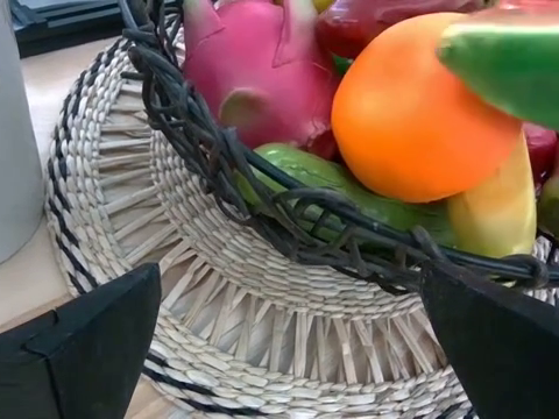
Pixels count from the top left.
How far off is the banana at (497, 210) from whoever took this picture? 16.5 centimetres
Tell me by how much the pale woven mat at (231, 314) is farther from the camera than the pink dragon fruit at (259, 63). 3.5 centimetres
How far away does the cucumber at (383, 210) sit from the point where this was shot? 17.1 centimetres
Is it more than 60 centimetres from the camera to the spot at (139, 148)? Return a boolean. false
